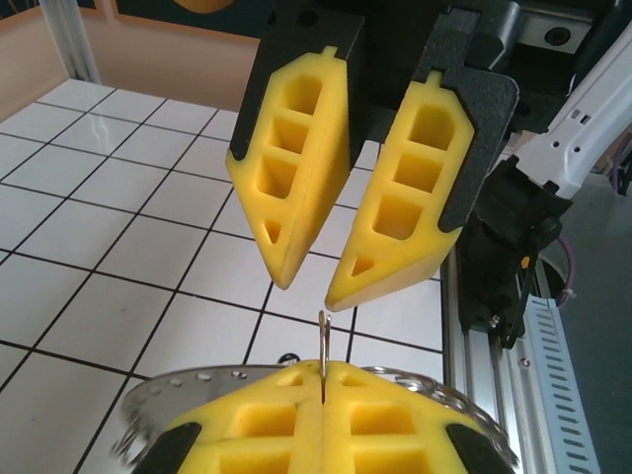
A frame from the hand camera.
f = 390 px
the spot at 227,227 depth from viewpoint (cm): 51
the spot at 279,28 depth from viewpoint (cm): 11
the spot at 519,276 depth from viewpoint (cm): 50
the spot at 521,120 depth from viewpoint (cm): 13
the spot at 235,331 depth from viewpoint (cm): 41
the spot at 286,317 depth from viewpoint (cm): 43
